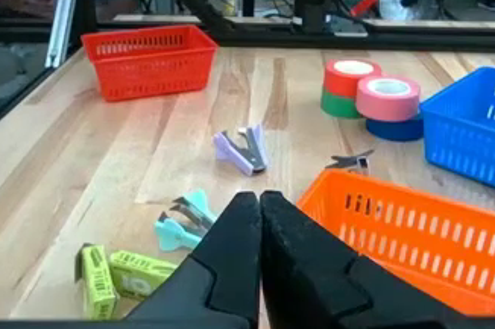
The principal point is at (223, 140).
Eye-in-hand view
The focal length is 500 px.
### Please report the offset of the teal staple remover from the fingertips as a signed x, y, z triple in inches along the camera axes x right, y down, z forward.
(-1.6, 2.0, 9.5)

